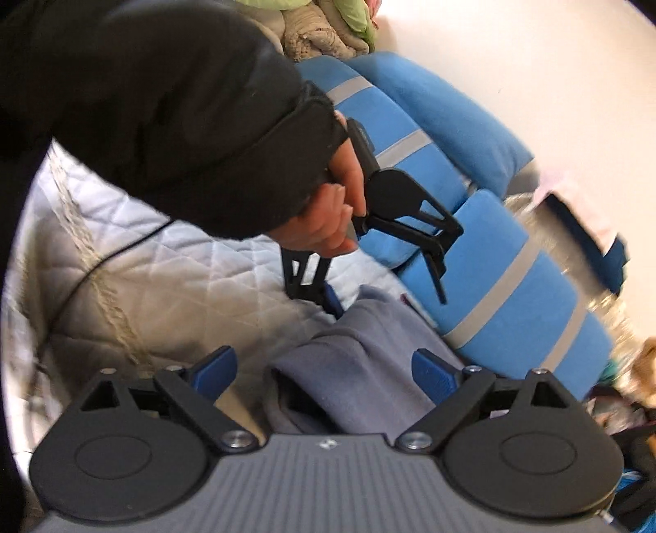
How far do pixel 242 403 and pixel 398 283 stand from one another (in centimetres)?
50.2

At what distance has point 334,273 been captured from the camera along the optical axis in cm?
38.7

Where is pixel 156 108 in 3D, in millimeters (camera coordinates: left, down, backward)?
(64, -64, -88)

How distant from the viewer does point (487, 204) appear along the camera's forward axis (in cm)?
63.1

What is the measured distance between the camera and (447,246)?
24.2cm

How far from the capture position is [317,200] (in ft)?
0.529

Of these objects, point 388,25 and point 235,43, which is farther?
point 388,25

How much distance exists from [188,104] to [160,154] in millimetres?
23

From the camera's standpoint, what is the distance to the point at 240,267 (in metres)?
0.237

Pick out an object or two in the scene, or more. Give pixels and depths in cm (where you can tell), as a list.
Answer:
- garment (361, 369)
- black sleeve (164, 103): 8.9 cm

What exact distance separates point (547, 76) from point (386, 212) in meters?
1.137

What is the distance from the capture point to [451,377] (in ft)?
0.304

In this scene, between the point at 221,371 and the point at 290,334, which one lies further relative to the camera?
the point at 290,334

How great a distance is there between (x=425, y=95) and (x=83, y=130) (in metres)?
0.874

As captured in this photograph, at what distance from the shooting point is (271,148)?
0.398 feet

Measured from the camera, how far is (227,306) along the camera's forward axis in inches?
7.74

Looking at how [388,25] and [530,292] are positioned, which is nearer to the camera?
[530,292]

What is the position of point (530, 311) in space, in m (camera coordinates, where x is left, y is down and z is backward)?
(-0.454, 0.071, -0.563)
